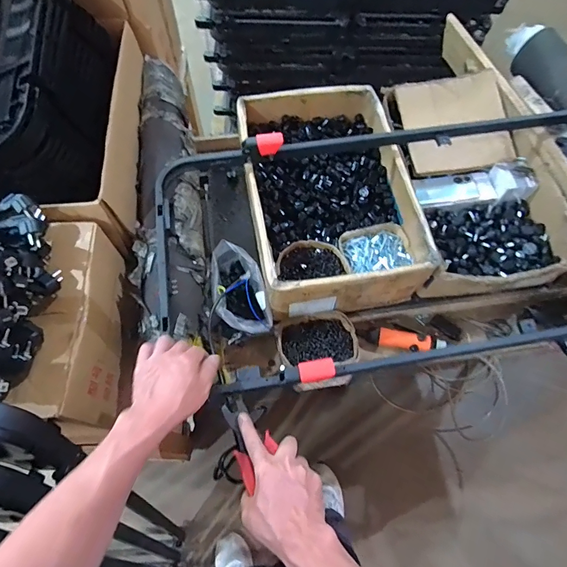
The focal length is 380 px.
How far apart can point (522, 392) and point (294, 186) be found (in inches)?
52.15

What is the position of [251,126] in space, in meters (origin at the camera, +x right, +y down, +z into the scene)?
(-0.082, -0.397, 0.968)

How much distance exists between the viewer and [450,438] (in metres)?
1.46

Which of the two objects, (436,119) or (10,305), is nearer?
(10,305)

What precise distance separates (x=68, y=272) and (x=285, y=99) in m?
0.66

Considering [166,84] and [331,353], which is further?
[166,84]

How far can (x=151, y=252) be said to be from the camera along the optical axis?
73.8 cm

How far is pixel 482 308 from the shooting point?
3.094ft

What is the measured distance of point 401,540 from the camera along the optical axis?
4.335 ft

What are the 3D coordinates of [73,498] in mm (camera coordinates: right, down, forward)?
(-215, 220, 392)

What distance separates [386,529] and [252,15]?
1.87 meters

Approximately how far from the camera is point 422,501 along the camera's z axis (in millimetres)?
1350

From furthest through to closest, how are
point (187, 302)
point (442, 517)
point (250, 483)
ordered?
point (442, 517) → point (187, 302) → point (250, 483)

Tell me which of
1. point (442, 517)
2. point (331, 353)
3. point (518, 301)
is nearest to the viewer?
point (331, 353)

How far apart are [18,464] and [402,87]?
1149 mm

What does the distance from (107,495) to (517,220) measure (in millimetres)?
1007

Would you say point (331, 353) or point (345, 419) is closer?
point (331, 353)

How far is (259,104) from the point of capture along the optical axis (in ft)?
3.09

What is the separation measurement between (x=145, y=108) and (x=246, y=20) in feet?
2.38

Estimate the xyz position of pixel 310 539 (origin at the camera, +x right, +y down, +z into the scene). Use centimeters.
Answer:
(3.1, 29.5, 44.3)

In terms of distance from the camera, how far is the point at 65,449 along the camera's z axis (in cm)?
59.5

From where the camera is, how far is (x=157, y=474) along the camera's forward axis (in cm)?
126.1

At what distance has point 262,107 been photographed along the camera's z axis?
3.122 feet
